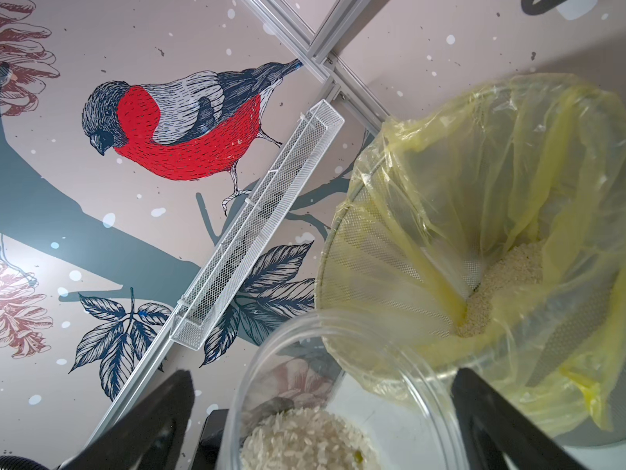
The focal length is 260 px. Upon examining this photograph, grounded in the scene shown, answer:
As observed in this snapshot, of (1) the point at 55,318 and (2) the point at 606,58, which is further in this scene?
(1) the point at 55,318

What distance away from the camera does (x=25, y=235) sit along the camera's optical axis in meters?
0.44

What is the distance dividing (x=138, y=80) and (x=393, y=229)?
48.5 centimetres

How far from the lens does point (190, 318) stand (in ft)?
1.56

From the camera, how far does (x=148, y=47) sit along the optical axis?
0.46 m

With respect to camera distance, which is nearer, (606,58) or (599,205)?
(599,205)

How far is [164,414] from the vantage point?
82mm

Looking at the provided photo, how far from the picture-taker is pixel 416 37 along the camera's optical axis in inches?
15.47

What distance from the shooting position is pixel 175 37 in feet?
1.53

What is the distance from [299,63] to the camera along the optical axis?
1.762ft

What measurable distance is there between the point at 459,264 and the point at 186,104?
20.95 inches

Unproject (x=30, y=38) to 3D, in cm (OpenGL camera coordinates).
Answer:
(-42.5, 27.6, -40.8)

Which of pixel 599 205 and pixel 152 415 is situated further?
pixel 599 205

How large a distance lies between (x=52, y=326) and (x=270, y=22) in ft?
2.09

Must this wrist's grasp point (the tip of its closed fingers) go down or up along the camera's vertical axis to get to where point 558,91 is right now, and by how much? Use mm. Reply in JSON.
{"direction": "up", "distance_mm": 137}

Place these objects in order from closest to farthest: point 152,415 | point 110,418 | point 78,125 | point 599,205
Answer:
1. point 152,415
2. point 599,205
3. point 78,125
4. point 110,418

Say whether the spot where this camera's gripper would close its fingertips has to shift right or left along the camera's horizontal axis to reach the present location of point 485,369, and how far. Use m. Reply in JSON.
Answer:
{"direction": "right", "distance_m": 0.079}

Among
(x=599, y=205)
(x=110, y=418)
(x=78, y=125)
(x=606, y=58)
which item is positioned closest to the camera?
(x=599, y=205)

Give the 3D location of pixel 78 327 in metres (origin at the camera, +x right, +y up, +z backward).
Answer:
(-0.413, -0.151, -0.480)

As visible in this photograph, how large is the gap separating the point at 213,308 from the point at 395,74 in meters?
0.52

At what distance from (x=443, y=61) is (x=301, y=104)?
27.2cm

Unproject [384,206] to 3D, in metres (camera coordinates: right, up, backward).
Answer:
(0.095, 0.036, -0.348)

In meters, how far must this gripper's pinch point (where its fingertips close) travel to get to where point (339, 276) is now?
0.23

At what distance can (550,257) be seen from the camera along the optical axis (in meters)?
0.13

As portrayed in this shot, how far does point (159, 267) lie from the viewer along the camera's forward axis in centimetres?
50.9

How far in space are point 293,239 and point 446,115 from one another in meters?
0.40

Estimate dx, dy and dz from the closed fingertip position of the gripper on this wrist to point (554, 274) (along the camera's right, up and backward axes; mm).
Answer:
(109, 32, -23)
